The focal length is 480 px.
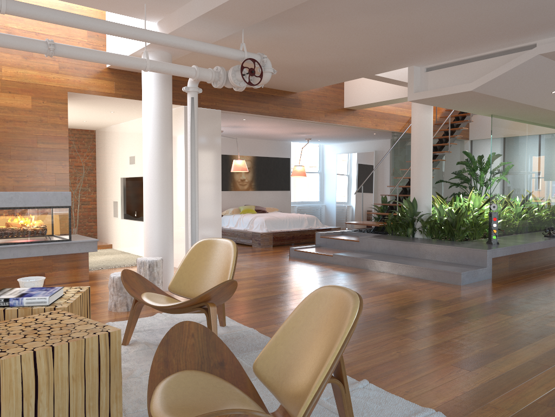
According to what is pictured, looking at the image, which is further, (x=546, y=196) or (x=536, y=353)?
(x=546, y=196)

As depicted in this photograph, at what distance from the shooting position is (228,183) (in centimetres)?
1137

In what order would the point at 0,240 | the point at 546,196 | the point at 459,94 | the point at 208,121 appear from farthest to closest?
the point at 546,196 → the point at 208,121 → the point at 459,94 → the point at 0,240

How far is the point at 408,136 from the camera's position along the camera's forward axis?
33.0ft

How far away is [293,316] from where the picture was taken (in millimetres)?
2075

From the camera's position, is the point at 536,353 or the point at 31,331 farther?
the point at 536,353

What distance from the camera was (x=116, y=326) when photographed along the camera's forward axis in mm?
3940

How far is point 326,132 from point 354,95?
2110 millimetres

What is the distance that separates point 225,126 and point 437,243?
4.75 metres

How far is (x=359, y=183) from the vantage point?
1248 centimetres

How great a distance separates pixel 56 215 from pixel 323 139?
761 centimetres

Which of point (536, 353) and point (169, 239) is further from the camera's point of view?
point (169, 239)

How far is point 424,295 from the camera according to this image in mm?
5109

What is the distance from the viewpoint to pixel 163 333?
12.4ft

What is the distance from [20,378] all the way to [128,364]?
1361mm

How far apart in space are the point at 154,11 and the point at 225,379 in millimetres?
3713

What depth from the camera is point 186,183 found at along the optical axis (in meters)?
6.68

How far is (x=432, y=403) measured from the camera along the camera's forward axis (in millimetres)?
2551

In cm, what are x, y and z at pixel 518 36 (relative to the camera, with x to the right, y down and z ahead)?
(249, -178, 496)

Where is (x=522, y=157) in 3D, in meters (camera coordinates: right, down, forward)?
(4.10, -0.86, 8.03)

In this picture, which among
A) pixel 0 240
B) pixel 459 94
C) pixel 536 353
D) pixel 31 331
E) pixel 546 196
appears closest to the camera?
pixel 31 331

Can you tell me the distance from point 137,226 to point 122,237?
701 mm

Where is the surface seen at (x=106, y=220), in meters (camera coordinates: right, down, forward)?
(-3.23, 0.23, 9.07)
